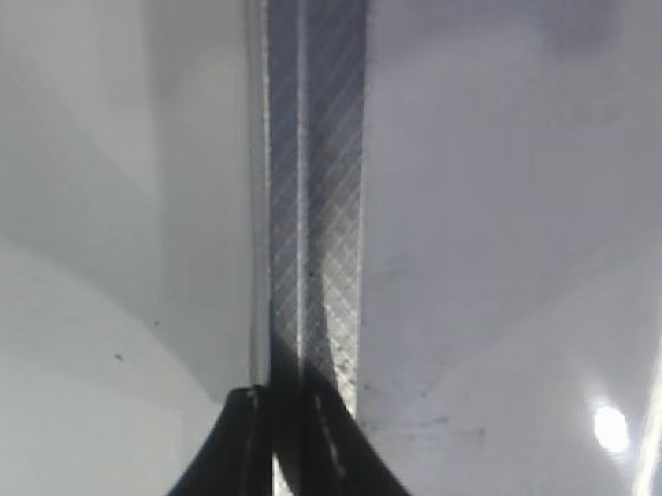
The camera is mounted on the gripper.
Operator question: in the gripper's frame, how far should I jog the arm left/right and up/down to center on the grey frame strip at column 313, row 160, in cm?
0.4 right; 5.2 up
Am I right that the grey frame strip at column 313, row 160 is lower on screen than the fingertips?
no
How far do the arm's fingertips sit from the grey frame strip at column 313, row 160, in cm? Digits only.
5.3
